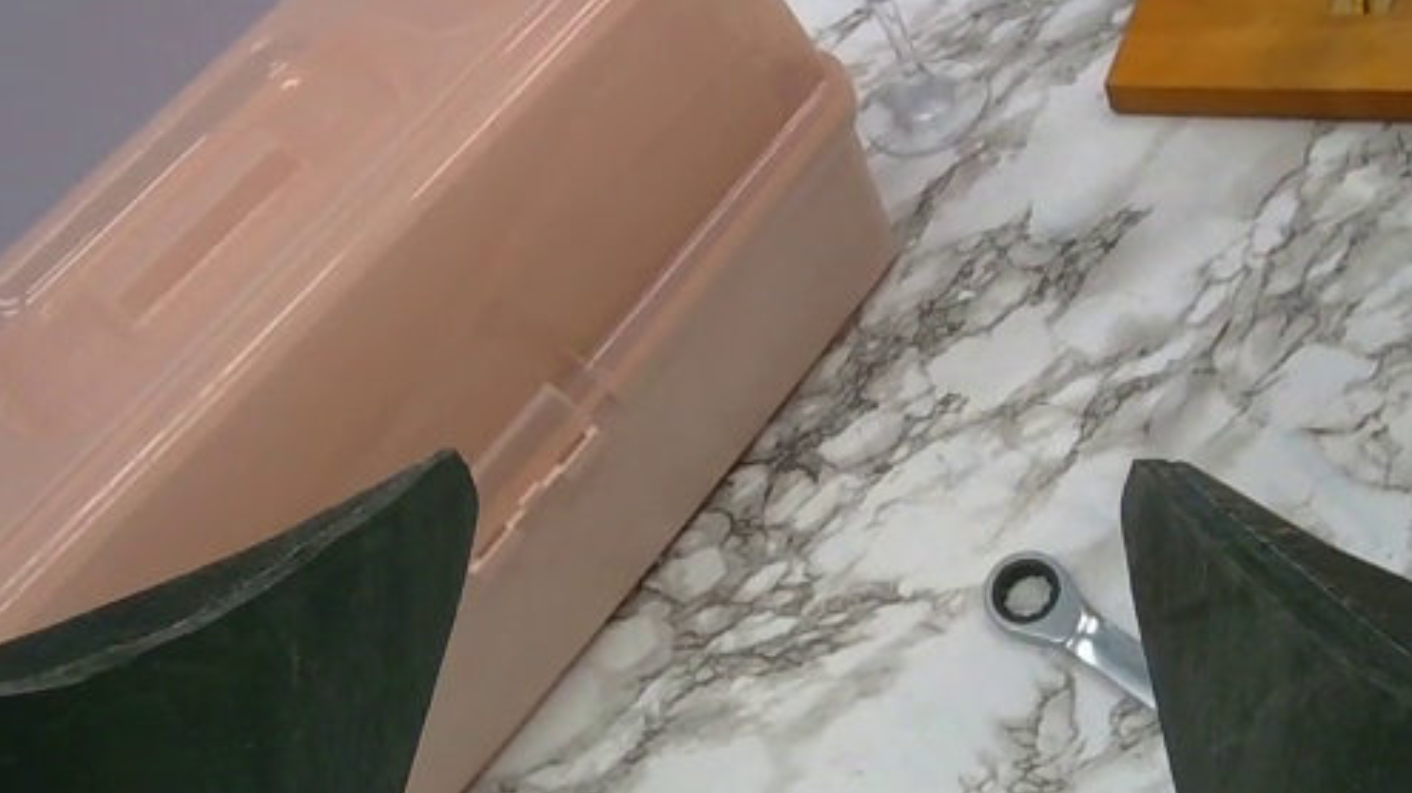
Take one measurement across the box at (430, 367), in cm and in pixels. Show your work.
True size ~ 26.5 cm
Opposite edges: (143, 131), (656, 554)
Apparent size = sqrt((656 - 143)**2 + (554 - 131)**2) = 665 px
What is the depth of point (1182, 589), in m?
0.124
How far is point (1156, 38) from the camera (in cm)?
53.7
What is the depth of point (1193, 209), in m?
0.498
